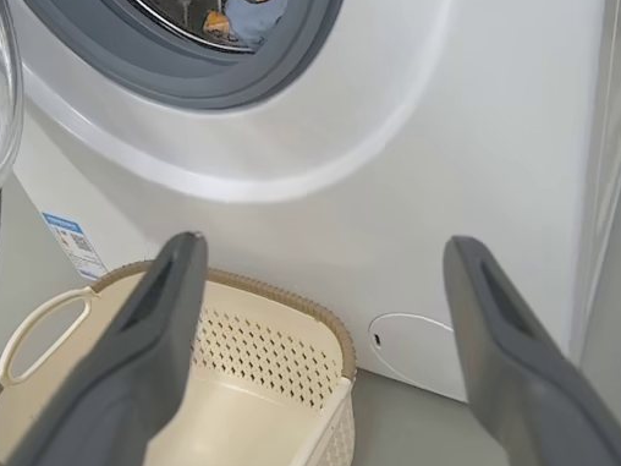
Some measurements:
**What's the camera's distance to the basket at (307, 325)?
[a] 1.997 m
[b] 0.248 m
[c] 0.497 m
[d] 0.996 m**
c

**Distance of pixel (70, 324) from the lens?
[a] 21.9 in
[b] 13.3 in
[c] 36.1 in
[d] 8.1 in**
a

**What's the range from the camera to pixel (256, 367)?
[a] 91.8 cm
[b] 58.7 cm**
b

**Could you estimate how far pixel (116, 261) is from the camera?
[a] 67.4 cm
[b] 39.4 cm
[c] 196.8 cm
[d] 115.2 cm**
a

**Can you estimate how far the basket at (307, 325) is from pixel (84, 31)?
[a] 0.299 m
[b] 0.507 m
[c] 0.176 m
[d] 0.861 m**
a

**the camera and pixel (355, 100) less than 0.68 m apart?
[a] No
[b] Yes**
b

